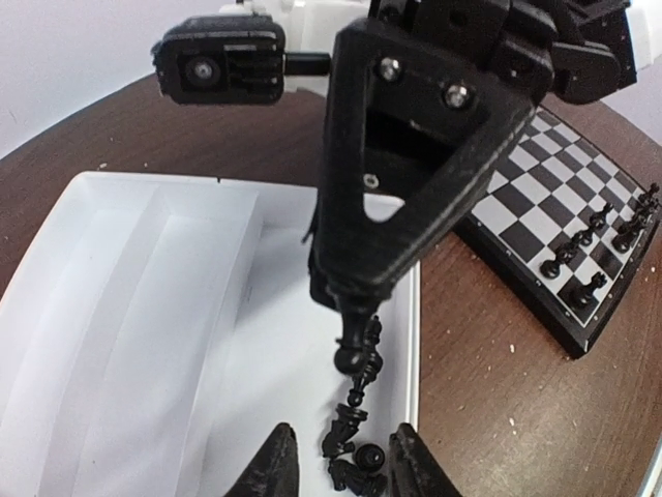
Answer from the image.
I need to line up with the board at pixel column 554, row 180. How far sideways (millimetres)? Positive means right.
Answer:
208
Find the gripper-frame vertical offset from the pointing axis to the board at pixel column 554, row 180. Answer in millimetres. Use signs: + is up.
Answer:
35
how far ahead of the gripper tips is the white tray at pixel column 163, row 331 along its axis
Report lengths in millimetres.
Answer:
98
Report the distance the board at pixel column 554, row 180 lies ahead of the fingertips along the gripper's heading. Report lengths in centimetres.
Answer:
23.7
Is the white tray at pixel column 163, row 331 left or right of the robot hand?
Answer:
left
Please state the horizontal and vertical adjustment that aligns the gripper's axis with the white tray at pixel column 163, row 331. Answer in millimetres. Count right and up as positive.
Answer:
(-114, -38)
